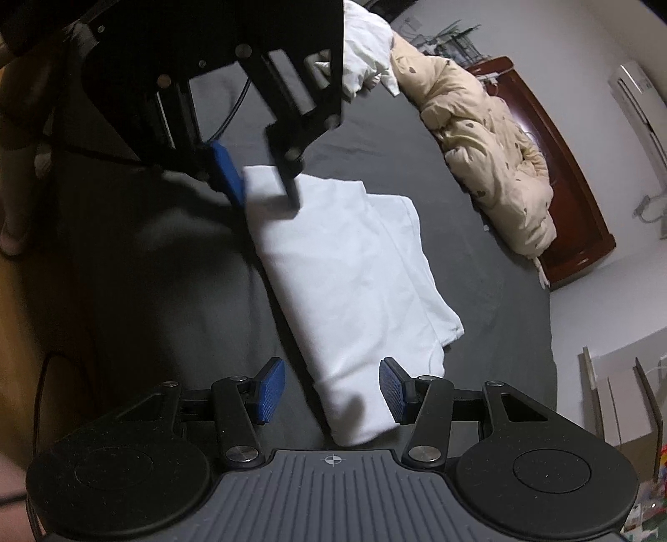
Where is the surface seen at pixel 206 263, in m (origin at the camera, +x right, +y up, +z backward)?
(-0.074, 0.014, -0.171)

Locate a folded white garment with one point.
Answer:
(354, 284)

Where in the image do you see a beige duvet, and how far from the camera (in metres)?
(488, 146), 0.700 metres

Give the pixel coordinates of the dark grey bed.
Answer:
(480, 234)

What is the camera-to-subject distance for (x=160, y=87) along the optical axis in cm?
10.5

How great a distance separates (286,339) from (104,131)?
0.185m

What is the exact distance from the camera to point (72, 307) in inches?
4.23

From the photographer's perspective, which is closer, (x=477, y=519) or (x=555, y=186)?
(x=477, y=519)

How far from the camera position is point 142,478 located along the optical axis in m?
0.042

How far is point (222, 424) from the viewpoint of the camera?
2.66 inches

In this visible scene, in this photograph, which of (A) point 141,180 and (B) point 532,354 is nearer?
(A) point 141,180

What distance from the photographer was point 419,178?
515mm

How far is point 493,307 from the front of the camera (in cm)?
54.1

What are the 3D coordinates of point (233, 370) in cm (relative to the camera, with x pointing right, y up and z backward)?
(-5.5, -4.5, -15.9)

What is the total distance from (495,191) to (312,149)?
63.2 centimetres

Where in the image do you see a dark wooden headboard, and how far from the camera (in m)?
(559, 167), 1.457 m

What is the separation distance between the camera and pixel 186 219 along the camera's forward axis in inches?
6.69

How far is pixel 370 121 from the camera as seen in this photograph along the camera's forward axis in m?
0.464

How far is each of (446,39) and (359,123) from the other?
6.880ft

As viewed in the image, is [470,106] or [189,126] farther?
[470,106]
